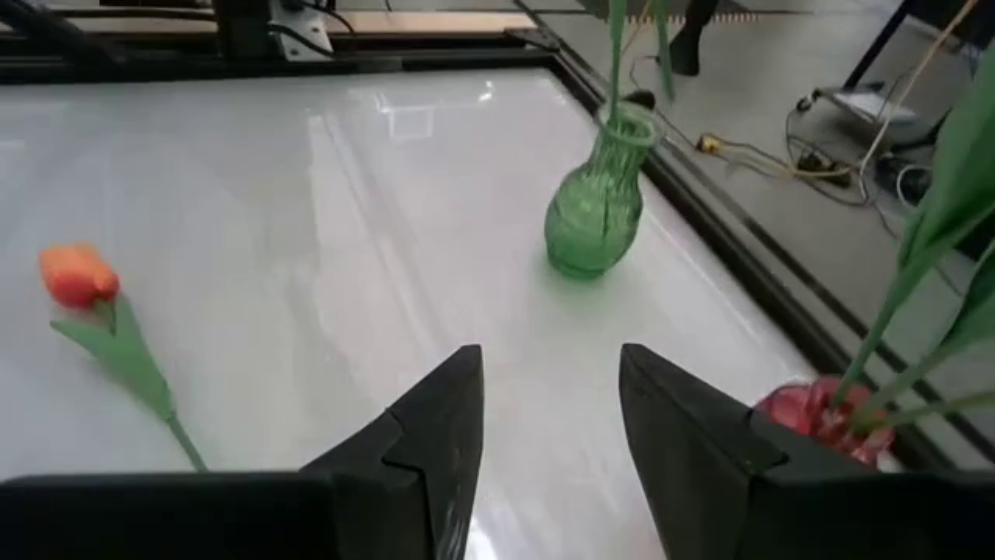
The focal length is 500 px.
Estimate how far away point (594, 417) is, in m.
0.344
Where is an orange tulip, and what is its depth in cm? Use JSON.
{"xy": [78, 274], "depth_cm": 31.0}
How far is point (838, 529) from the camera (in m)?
0.045
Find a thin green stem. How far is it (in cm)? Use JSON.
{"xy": [174, 425], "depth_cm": 29.0}
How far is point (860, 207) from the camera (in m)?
2.312
